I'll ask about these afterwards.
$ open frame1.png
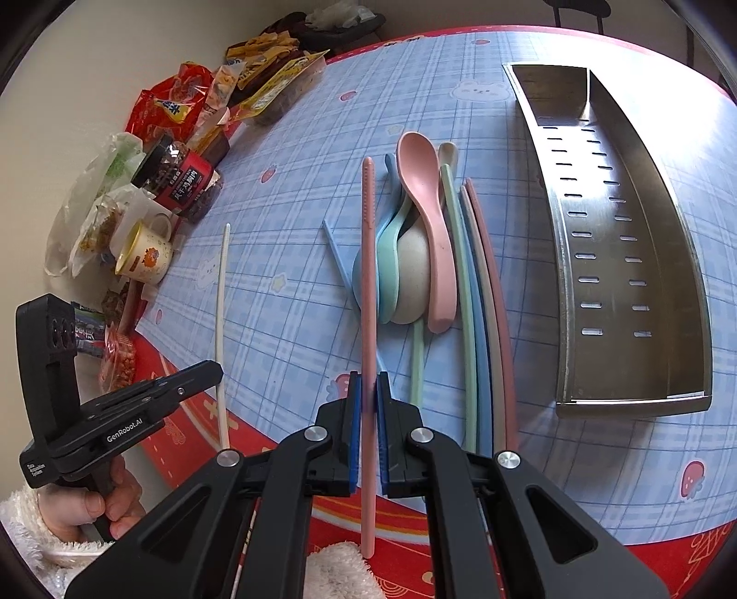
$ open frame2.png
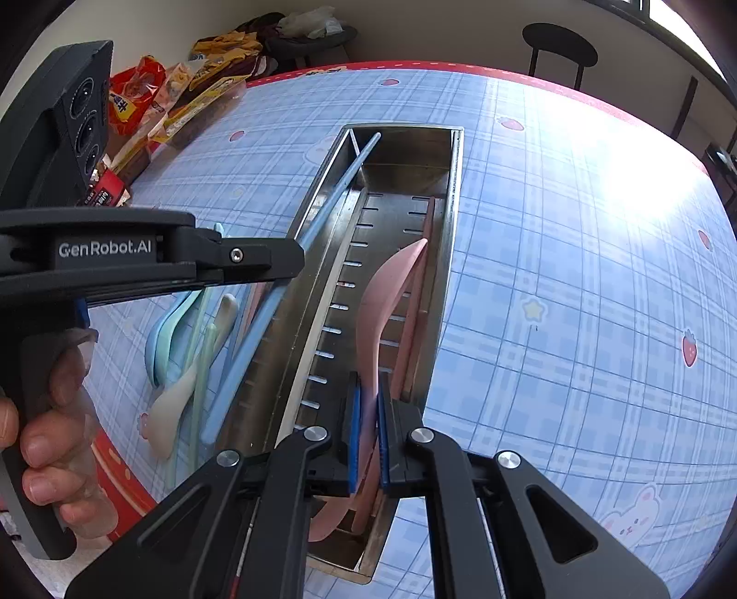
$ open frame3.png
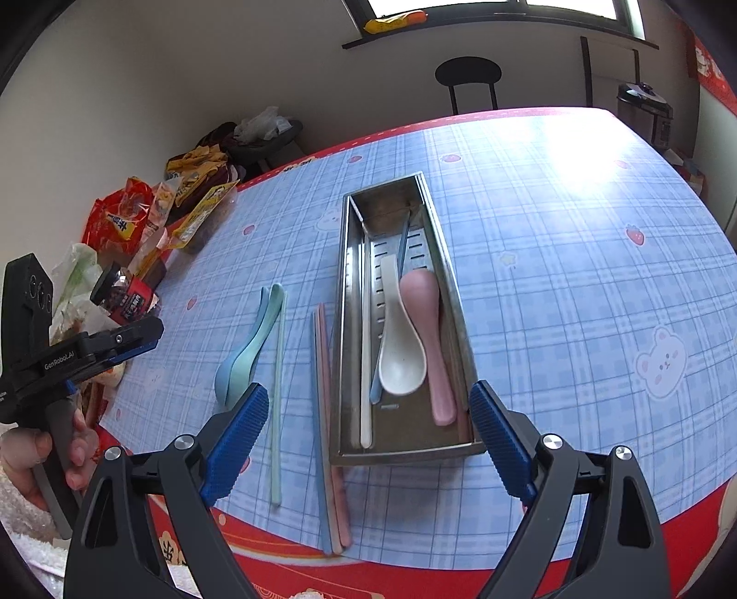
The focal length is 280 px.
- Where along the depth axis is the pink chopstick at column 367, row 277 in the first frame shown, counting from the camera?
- 12.5 cm.
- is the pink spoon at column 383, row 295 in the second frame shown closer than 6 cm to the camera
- No.
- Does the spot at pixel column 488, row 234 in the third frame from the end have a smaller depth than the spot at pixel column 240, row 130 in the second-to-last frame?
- Yes.
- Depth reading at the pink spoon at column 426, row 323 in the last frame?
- 22.0 cm.
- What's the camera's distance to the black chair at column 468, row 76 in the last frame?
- 71.3 cm.
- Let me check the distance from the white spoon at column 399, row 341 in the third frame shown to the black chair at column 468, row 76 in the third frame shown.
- 103.6 cm.
